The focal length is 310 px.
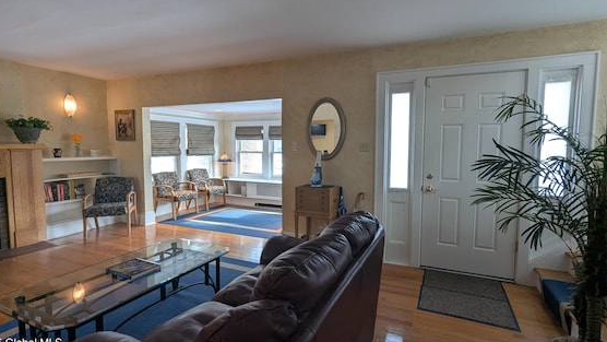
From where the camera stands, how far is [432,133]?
3.25 meters

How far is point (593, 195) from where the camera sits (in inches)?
53.7

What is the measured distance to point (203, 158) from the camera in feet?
24.0

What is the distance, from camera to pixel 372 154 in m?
3.56

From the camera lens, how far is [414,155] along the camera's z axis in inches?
131

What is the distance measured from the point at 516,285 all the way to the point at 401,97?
7.23 feet

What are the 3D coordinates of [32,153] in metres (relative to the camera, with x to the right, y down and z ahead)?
(-3.54, -0.23, 4.26)

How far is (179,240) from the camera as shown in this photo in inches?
125

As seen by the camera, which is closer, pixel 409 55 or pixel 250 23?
pixel 250 23

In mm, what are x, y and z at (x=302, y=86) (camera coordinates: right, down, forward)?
(0, -1060, 3916)

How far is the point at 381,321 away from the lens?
242 centimetres

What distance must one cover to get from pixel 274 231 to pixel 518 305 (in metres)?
3.24

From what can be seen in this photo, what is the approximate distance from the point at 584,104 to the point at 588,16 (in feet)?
2.41

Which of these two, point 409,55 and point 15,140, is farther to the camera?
point 15,140

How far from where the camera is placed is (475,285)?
2.97 metres

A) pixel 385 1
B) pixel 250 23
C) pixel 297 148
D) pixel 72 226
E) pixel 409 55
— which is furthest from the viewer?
pixel 72 226

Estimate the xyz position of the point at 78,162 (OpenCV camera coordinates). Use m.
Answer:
(-3.56, -0.14, 5.13)

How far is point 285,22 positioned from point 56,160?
3.94m

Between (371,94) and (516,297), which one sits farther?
(371,94)

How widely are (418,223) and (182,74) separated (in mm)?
3910

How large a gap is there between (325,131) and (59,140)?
4.03m

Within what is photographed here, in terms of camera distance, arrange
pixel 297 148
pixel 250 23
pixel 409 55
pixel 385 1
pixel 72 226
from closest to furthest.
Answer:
1. pixel 385 1
2. pixel 250 23
3. pixel 409 55
4. pixel 297 148
5. pixel 72 226

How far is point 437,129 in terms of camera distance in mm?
3224
